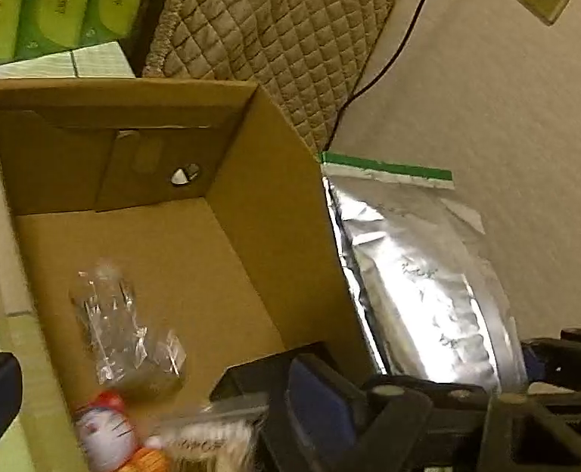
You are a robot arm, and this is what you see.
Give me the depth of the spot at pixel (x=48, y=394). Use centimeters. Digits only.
21
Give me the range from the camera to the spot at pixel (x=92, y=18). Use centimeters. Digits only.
56
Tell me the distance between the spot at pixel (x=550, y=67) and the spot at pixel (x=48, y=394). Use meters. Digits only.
0.73
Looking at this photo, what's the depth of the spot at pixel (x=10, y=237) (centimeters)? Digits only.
23
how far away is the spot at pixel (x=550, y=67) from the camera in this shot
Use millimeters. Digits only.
698
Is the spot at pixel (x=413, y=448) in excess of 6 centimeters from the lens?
Yes.
